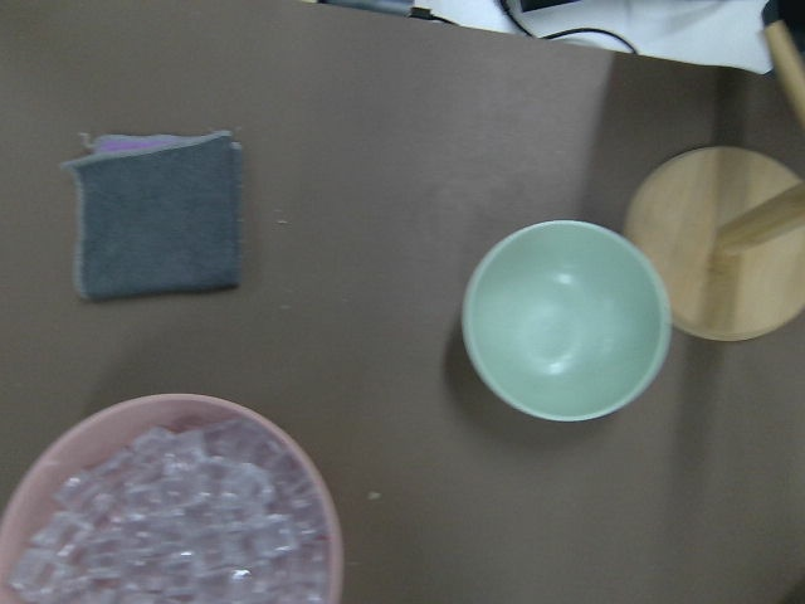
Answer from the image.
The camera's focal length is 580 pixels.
The pale green bowl is approximately 13.7cm in width.
Looking through the camera, the pale green bowl is about 43.3cm away.
